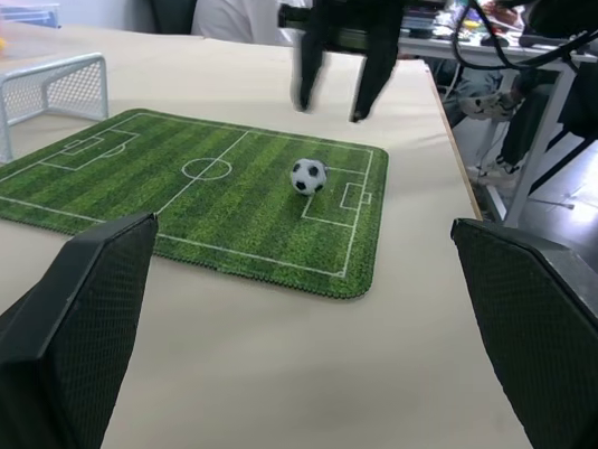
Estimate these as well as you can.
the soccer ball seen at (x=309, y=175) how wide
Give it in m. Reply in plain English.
Best guess: 0.022 meters.
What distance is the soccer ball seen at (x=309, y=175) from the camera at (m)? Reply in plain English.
About 0.260 meters.
